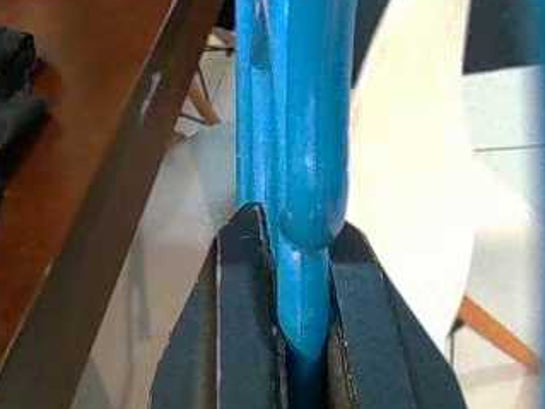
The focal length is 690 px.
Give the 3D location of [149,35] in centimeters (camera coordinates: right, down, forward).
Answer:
(-8.6, -11.6, 45.6)

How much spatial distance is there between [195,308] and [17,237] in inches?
11.98

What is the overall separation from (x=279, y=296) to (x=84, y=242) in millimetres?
300

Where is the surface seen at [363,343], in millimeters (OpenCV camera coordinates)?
(9, 14, 75)

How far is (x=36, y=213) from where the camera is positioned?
364 mm

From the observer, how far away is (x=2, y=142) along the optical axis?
15.50 inches

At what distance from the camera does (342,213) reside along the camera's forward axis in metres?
0.07

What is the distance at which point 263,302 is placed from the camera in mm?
78

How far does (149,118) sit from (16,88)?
0.334 feet

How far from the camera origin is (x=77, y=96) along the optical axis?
0.43m

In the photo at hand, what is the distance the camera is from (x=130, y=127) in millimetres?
413

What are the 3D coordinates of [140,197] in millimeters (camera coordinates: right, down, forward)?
(-83, -5, 419)

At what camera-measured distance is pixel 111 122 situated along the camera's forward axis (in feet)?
1.32

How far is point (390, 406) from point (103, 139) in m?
0.35

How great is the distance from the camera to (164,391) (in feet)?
0.24

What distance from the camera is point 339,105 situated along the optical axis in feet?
0.22
